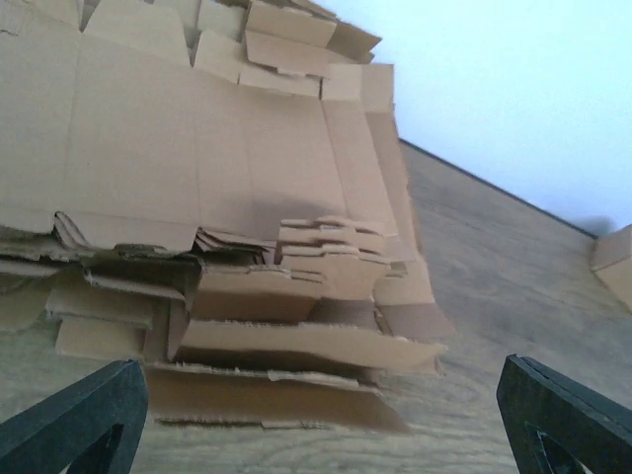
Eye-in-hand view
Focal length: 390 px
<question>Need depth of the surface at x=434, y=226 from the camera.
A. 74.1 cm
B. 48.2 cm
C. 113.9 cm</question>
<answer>B</answer>
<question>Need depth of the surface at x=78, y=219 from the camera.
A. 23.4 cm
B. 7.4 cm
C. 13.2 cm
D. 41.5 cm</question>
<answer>A</answer>
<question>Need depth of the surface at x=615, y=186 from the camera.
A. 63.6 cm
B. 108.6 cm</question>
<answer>A</answer>
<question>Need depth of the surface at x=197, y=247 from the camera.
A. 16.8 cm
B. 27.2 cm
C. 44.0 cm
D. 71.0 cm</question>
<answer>B</answer>
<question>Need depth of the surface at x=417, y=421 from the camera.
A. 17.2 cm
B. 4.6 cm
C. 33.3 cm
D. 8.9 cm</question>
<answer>C</answer>
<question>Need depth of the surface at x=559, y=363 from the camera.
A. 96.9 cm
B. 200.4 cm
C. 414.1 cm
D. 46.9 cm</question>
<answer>D</answer>
